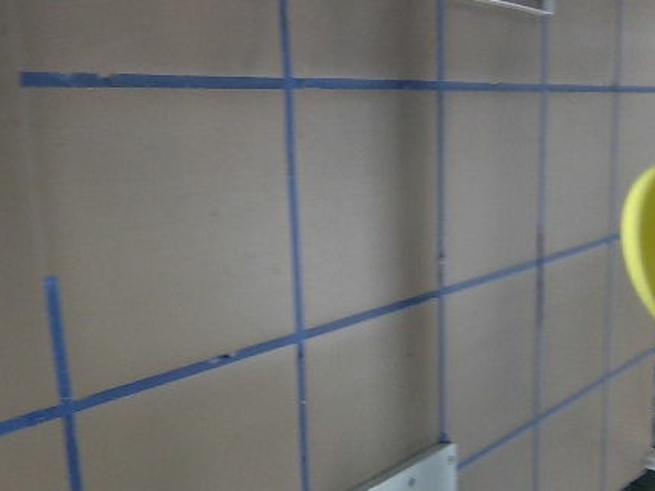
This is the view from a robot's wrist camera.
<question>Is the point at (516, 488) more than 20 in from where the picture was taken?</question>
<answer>Yes.</answer>
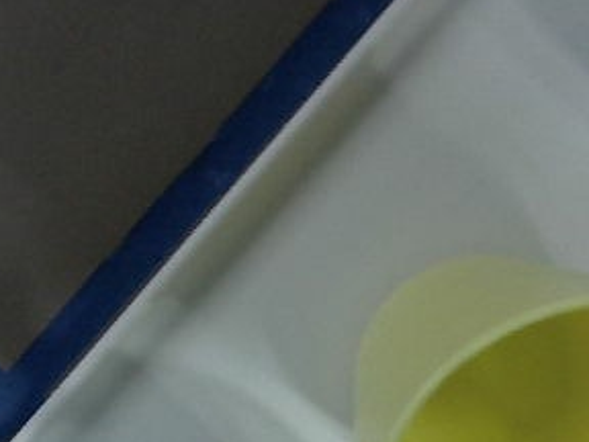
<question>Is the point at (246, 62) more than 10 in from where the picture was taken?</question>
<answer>No.</answer>
